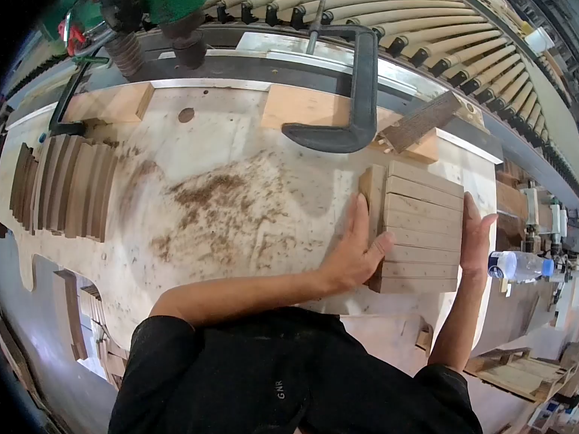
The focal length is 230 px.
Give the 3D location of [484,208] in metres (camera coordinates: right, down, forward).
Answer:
(0.508, -0.028, 0.447)

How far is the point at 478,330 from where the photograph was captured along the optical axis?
42.1 cm

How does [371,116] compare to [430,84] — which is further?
[430,84]

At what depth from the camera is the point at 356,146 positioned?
352mm

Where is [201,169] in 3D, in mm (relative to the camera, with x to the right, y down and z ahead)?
(-161, -84, 391)

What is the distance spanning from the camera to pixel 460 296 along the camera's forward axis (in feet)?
1.109

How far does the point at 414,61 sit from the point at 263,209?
0.970 metres

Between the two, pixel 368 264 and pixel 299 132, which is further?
pixel 299 132

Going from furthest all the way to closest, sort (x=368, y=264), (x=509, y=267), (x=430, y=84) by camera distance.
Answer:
(x=430, y=84) → (x=509, y=267) → (x=368, y=264)

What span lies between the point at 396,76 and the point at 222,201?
0.522 meters

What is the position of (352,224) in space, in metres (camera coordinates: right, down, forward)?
(0.095, 0.012, 0.342)

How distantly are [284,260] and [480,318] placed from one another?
0.561m

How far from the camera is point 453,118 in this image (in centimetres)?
40.8

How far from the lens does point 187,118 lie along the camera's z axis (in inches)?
15.76

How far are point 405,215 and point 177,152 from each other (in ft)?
1.381

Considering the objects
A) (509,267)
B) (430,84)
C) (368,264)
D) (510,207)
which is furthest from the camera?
(510,207)

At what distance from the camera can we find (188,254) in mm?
376

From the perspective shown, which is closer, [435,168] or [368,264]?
[368,264]

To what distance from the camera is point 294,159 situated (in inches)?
16.05

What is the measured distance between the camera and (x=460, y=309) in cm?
32.6

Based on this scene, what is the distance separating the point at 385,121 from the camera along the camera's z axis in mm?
392

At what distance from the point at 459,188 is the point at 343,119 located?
263mm

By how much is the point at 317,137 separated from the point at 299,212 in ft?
0.430
